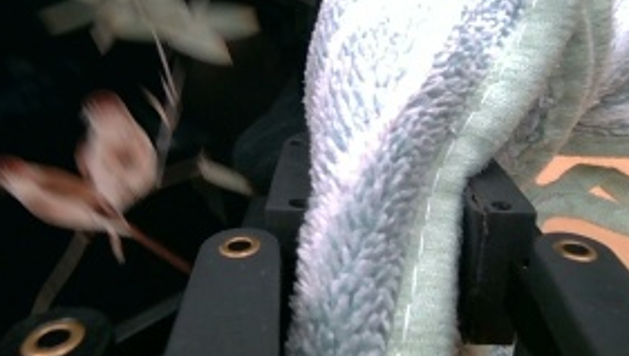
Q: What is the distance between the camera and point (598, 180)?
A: around 166 millimeters
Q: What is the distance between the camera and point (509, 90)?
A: around 81 millimeters
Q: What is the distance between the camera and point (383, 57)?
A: around 82 millimeters
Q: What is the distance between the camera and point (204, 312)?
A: around 62 millimeters
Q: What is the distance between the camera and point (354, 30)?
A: around 84 millimeters
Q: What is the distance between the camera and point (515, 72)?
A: around 81 millimeters
